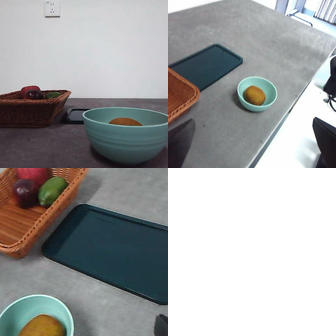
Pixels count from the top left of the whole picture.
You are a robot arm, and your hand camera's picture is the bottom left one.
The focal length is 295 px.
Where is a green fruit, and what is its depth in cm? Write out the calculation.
Pixel: (53, 191)
Edges: (39, 202), (63, 178)
Size in the image = sqrt((63 - 39)^2 + (202 - 178)^2) = 34 px
True size ≈ 7.2 cm
Depth = focal length * true size / size in the image = 295 * 7.2 / 34 = 62.5 cm
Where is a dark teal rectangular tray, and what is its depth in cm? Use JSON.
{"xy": [123, 251], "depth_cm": 55.2}
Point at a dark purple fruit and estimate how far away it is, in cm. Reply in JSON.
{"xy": [25, 191], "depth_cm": 63.6}
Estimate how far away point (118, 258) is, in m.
0.544
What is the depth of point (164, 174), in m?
0.674
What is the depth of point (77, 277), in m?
0.539
